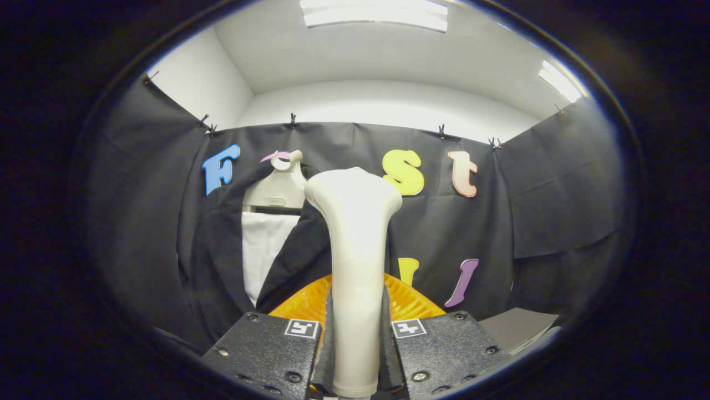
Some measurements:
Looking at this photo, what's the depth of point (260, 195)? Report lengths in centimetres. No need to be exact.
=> 28 cm
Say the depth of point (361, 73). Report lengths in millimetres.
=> 1293 mm
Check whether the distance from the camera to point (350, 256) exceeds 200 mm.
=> no
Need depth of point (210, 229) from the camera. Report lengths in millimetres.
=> 222 mm
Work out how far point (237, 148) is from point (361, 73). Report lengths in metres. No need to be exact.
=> 1.42 m
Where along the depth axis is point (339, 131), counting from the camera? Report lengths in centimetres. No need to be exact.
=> 84 cm
